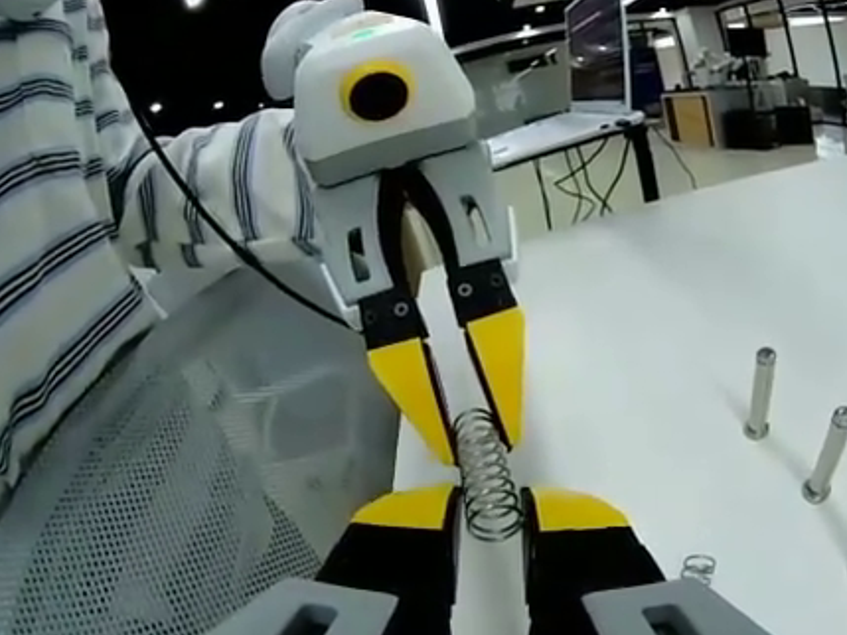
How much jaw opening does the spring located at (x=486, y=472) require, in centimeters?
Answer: 1.5 cm
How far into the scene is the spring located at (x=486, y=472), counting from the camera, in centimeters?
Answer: 12.3 cm
